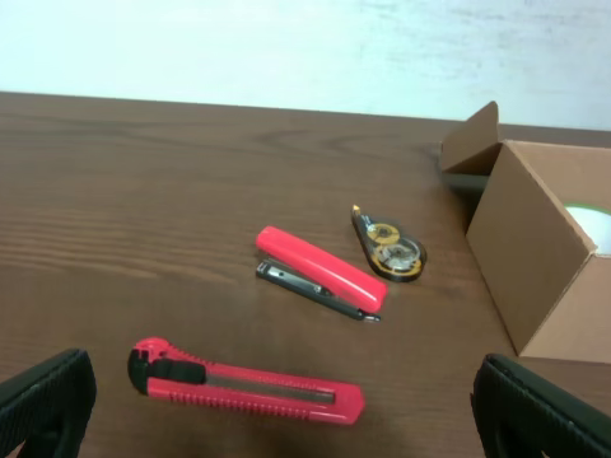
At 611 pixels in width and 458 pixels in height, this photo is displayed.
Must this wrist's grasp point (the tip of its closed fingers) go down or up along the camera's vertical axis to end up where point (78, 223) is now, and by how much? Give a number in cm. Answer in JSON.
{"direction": "up", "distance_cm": 3.9}

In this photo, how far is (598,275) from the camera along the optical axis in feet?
0.790

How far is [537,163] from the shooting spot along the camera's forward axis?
34.6 cm

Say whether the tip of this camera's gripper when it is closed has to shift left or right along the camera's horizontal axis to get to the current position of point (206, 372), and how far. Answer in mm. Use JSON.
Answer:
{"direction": "left", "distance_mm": 54}

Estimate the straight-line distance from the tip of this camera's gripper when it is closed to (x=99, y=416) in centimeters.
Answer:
19.1

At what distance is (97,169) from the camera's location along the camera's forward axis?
0.433 metres

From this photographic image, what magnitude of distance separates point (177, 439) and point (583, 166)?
363 millimetres

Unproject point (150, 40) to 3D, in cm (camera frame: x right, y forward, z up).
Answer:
(-20.5, 53.4, 25.0)

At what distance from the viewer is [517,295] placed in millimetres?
302

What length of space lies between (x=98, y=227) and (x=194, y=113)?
258mm

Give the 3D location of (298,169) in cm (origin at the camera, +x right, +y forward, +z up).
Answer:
(-0.9, 46.5, 6.6)

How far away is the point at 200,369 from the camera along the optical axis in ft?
0.812

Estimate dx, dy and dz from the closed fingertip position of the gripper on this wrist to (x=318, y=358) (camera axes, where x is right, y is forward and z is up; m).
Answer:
(0.015, 0.182, -0.052)

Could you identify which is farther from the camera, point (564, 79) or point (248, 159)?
point (564, 79)

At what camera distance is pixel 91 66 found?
0.553 m

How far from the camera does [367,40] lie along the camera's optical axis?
1.775ft

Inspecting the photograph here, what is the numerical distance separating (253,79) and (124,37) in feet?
0.585

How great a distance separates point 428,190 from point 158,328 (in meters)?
0.314

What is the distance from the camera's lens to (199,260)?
33.8 cm

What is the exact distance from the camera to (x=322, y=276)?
295 mm

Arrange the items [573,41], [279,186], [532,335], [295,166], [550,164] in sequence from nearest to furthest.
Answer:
[532,335] → [550,164] → [279,186] → [295,166] → [573,41]

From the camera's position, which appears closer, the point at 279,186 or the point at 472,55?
the point at 279,186

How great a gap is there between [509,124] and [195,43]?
459 mm

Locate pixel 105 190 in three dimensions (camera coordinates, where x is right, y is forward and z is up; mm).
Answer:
(-202, 405, 39)

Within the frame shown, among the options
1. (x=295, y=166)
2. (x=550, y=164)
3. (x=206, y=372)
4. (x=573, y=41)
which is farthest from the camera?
(x=573, y=41)

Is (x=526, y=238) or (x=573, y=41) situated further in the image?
(x=573, y=41)

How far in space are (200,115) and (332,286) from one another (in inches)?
14.54
